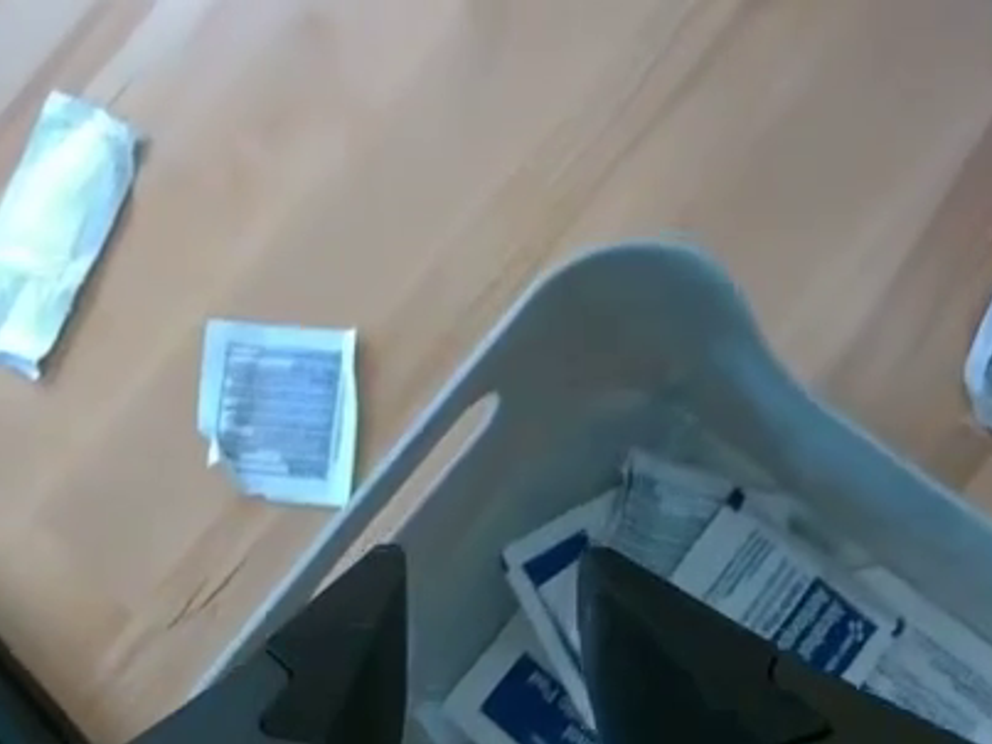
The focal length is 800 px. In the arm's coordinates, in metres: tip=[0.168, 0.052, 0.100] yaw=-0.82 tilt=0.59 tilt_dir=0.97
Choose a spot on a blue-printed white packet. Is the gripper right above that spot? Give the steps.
Blue-printed white packet: pixel (749, 570)
Spot straight below the gripper: (524, 608)
Error right in the image ≈ 0.055 m
Error up in the image ≈ 0.009 m
Image right, in the arm's axes = (cos(yaw), sin(yaw)) = (cos(-0.82), sin(-0.82)) = (0.682, -0.731)
Image up, in the arm's axes = (-sin(yaw), cos(yaw)) = (0.731, 0.682)
Move = error right × image right + error up × image up = 0.055 × (0.682, -0.731) + 0.009 × (0.731, 0.682) = (0.044, -0.034) m
New position = tip + move = (0.168, 0.052) + (0.044, -0.034) = (0.212, 0.018) m
Distance to move = √(0.044² + (-0.034)²) = 0.056 m
Lined up (within 0.02 m)? 0.056 ≥ 0.02, so no
